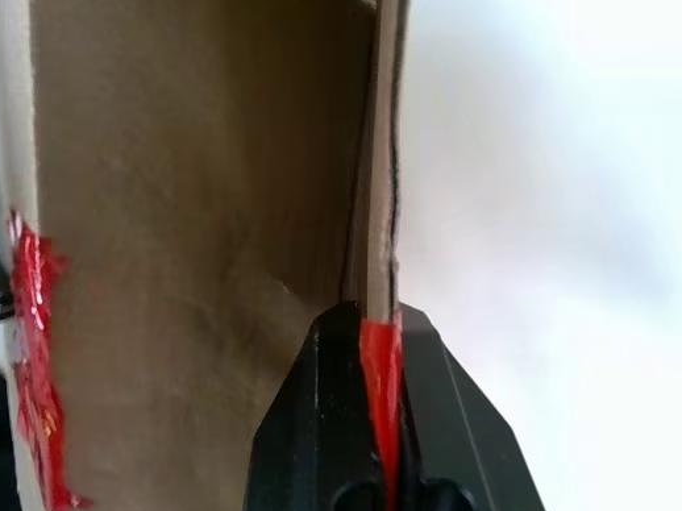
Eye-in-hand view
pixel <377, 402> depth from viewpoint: 2.5in.
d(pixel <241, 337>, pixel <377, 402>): 1.9in.
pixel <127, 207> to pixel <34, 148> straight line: 0.6in.
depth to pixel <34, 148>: 3.1in.
